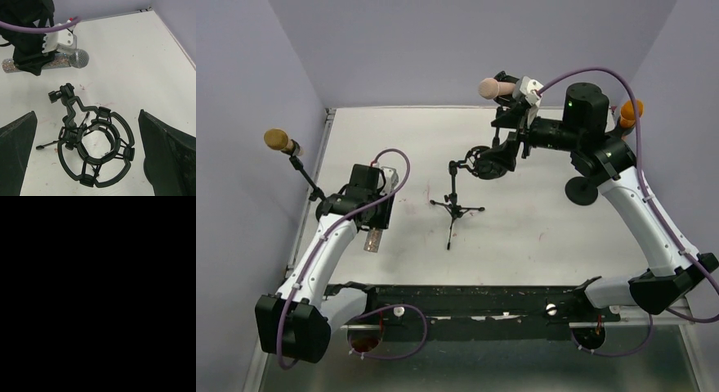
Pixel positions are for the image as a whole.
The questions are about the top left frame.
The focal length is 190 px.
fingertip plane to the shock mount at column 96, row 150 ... 12.8 cm
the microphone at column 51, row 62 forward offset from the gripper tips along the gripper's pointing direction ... 27.2 cm
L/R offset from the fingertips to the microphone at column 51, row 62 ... 9.9 cm left
